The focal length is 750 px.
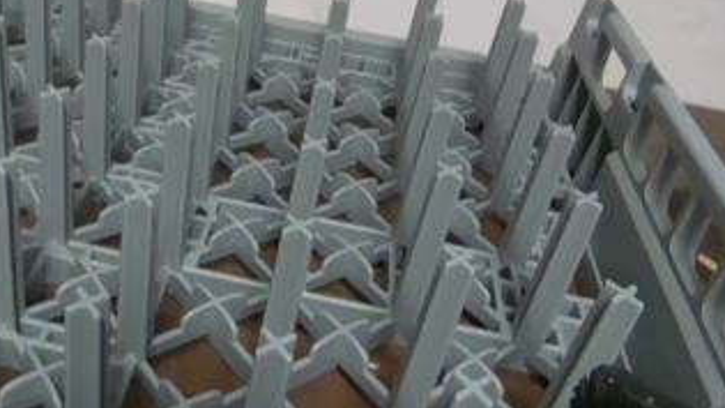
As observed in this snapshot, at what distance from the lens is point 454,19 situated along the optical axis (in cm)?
59.7

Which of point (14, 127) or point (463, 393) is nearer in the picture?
point (463, 393)

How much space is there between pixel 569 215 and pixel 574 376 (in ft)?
0.208

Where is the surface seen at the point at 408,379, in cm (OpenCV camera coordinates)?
(1.5, 6.2, 27.8)

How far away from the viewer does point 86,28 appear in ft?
1.531

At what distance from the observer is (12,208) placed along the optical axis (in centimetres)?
24.3

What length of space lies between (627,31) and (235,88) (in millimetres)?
224

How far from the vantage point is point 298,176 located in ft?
1.199

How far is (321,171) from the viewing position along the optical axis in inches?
14.52

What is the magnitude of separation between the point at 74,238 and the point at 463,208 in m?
0.197

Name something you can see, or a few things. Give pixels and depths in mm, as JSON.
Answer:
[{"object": "pegs", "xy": [286, 282], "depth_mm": 263}]

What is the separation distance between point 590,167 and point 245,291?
205mm

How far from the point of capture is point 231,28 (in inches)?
17.21

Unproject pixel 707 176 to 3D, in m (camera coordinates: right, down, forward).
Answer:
(0.132, -0.012, 0.317)

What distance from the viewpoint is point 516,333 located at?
0.338 meters

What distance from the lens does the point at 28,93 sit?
40.4cm

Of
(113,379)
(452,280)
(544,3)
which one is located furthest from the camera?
(544,3)
